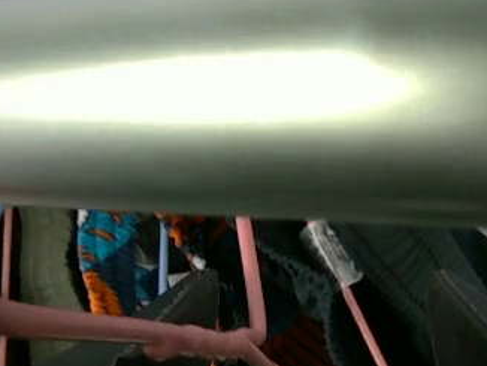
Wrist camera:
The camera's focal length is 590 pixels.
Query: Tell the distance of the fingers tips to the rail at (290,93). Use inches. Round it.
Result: 4 in
